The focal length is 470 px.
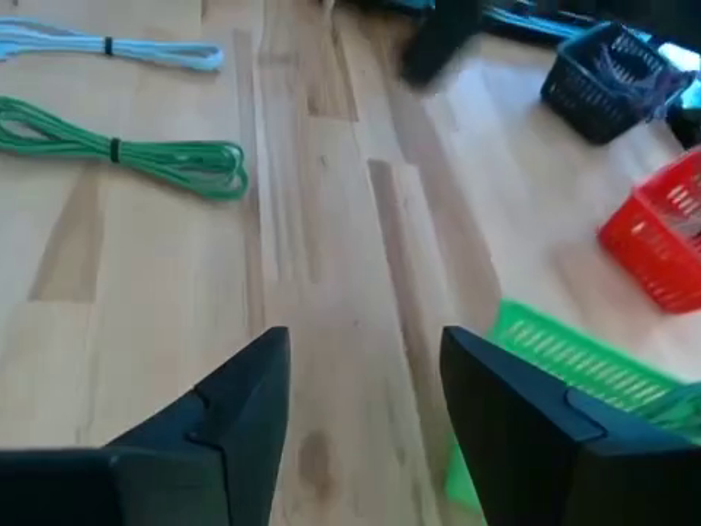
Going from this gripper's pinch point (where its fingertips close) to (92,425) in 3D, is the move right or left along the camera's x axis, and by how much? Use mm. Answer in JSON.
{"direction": "left", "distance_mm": 127}

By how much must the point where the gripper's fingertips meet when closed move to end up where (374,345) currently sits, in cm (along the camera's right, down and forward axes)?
(1.0, 3.2, 18.1)

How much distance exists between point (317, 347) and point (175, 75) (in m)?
0.234

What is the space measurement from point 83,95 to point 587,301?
39.9cm

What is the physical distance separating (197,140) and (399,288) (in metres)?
0.173

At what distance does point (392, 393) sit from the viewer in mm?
279

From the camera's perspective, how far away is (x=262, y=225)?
307mm

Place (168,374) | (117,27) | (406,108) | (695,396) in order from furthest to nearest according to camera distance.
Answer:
(406,108), (117,27), (695,396), (168,374)

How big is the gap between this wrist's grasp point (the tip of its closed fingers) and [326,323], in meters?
0.179

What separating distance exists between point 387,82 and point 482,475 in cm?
40.6

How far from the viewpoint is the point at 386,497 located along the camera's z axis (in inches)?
9.71

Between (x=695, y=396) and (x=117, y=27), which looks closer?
(x=695, y=396)

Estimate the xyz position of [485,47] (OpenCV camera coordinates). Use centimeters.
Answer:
(14.9, -23.8, 53.0)

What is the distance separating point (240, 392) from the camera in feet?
0.236

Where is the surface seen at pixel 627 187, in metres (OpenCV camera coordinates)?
(0.272, -0.074, 0.478)

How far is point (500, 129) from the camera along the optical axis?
45.7 centimetres

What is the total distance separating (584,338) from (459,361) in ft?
0.705

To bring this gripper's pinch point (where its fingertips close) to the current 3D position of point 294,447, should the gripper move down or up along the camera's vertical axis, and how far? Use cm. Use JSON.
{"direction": "down", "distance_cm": 7.7}

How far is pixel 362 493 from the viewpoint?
0.800ft

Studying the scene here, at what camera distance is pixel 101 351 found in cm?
23.4

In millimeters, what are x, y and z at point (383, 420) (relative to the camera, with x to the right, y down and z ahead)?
(18, 89, 268)

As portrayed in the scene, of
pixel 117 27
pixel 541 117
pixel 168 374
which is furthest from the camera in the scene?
pixel 541 117

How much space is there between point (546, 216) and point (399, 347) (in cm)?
20.2

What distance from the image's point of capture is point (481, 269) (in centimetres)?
35.5

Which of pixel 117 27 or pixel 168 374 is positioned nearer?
pixel 168 374

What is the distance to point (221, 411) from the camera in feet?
0.215

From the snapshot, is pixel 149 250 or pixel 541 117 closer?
pixel 149 250
